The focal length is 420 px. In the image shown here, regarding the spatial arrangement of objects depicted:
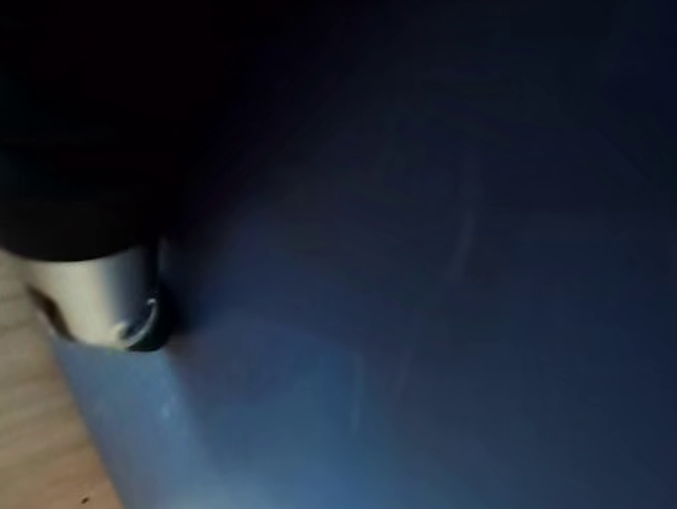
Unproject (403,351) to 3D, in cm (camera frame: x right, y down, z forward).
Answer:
(0.9, 1.3, 5.5)

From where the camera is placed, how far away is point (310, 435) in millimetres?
71

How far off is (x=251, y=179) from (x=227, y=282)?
2.1 cm

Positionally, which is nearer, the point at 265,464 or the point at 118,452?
the point at 265,464

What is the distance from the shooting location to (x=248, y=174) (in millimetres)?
66

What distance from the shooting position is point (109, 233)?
71 mm

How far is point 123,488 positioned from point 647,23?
0.578 ft

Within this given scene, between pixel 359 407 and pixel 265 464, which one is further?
pixel 265 464

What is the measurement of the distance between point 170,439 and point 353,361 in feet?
0.250

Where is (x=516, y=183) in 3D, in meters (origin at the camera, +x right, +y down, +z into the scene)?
(0.017, -0.007, 0.042)

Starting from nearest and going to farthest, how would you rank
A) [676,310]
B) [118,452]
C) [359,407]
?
[676,310]
[359,407]
[118,452]

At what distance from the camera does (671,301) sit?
0.037m

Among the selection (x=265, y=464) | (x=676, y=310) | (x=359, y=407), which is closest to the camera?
(x=676, y=310)

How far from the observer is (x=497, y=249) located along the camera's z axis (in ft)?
0.147

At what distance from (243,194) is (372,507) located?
0.178ft

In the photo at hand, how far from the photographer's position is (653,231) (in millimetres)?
37

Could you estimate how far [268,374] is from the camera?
0.247ft

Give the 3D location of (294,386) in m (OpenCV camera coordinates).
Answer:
(-0.008, 0.023, 0.071)

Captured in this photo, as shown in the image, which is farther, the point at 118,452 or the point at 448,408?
the point at 118,452

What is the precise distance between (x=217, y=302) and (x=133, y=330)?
0.024m

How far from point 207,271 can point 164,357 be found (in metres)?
0.035

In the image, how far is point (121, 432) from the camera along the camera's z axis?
131 mm

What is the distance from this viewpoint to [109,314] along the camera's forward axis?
84 millimetres
